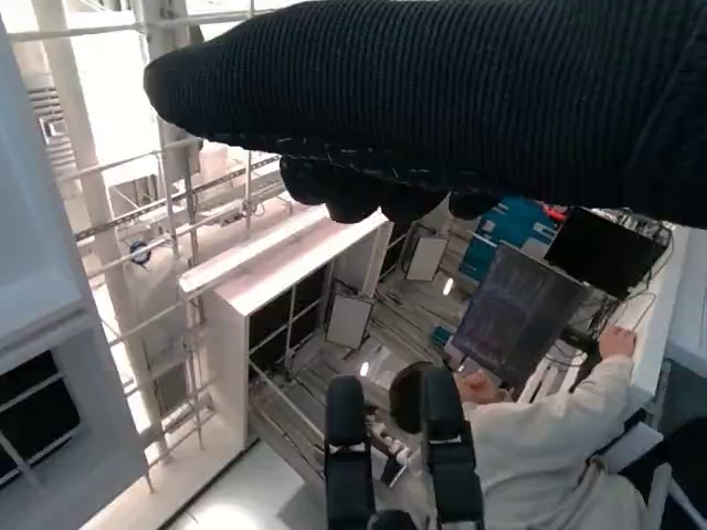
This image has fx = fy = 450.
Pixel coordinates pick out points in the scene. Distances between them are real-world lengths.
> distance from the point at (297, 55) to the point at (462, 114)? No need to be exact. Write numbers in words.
thirty millimetres
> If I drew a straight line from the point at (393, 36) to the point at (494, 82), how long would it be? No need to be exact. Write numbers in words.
seventeen millimetres
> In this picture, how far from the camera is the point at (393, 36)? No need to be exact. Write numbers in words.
sixty-eight millimetres
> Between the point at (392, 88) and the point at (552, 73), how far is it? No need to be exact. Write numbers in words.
twenty-three millimetres
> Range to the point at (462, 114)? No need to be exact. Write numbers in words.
sixty-six millimetres
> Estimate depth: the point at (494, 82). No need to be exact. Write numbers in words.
sixty-three millimetres
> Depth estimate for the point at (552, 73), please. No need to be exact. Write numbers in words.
sixty millimetres
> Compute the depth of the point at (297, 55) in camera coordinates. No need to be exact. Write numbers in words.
seventy-five millimetres
